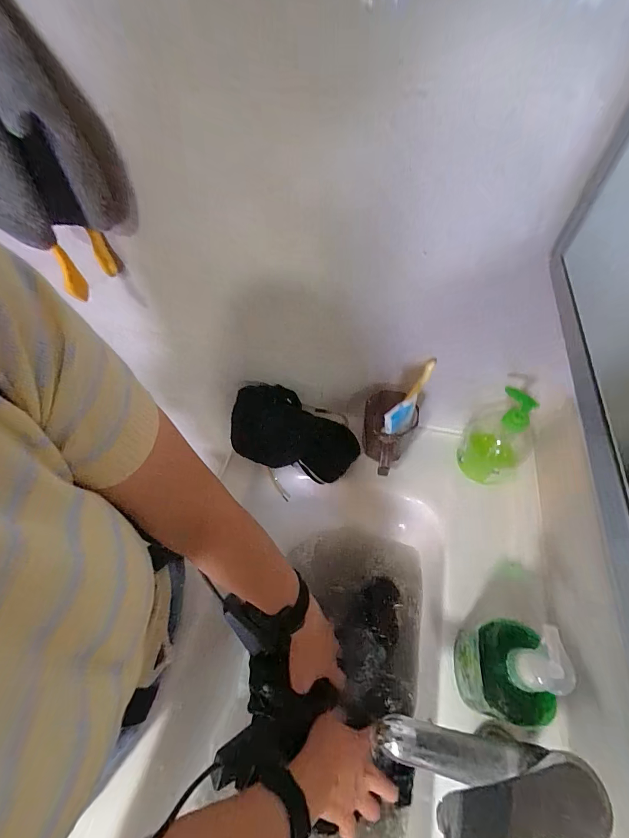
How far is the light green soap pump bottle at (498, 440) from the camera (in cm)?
49.6
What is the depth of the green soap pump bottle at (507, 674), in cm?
33.4
